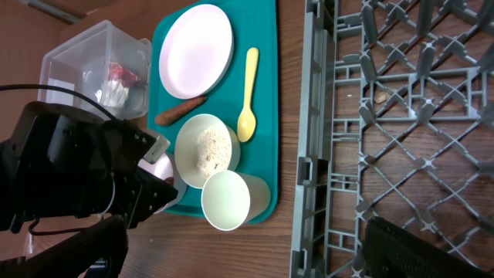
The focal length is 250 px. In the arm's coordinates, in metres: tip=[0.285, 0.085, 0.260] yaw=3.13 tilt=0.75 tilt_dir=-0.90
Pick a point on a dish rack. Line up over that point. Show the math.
Dish rack: pixel (336, 195)
Where the gripper would land: (348, 189)
Gap right in the picture ≈ -0.016 m
Gap up in the picture ≈ -0.009 m
Picture right, in the arm's axes = (cos(yaw), sin(yaw)) = (cos(3.13), sin(3.13)) = (-1.000, 0.012)
Picture up, in the arm's axes = (-sin(yaw), cos(yaw)) = (-0.012, -1.000)
Move = gap right × picture right + gap up × picture up = -0.016 × (-1.000, 0.012) + (-0.009) × (-0.012, -1.000) = (0.016, 0.009) m
Goal = tip + move = (0.285, 0.085) + (0.016, 0.009) = (0.301, 0.094) m
Length of the move = √(0.016² + 0.009²) = 0.018 m
Already lined up (within 0.02 m)? 0.018 < 0.02, so yes
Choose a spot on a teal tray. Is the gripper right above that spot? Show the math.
Teal tray: pixel (251, 14)
Where the gripper would land: (348, 189)
Gap right in the picture ≈ -0.147 m
Gap up in the picture ≈ 0.295 m
Picture right, in the arm's axes = (cos(yaw), sin(yaw)) = (cos(3.13), sin(3.13)) = (-1.000, 0.012)
Picture up, in the arm's axes = (-sin(yaw), cos(yaw)) = (-0.012, -1.000)
Move = gap right × picture right + gap up × picture up = -0.147 × (-1.000, 0.012) + 0.295 × (-0.012, -1.000) = (0.143, -0.297) m
Goal = tip + move = (0.285, 0.085) + (0.143, -0.297) = (0.428, -0.212) m
Length of the move = √(0.143² + (-0.297)²) = 0.330 m
Lined up (within 0.02 m)? 0.330 ≥ 0.02, so no
